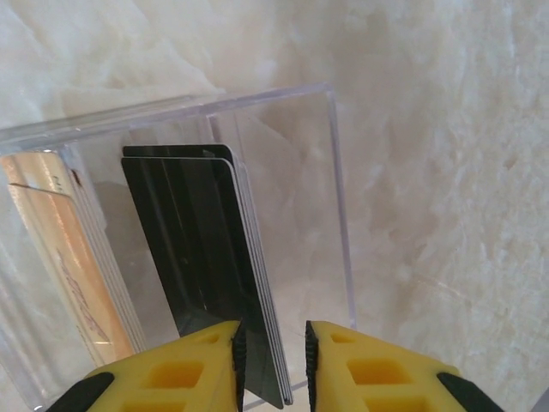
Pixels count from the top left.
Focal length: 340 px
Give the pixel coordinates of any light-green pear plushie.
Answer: The camera can't see the light-green pear plushie from here.
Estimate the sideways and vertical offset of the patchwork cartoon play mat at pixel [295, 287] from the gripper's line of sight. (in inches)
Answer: I can't see the patchwork cartoon play mat here.
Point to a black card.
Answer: [198, 249]
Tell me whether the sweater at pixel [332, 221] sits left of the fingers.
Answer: I'd need a view that shows the sweater, and this one doesn't.
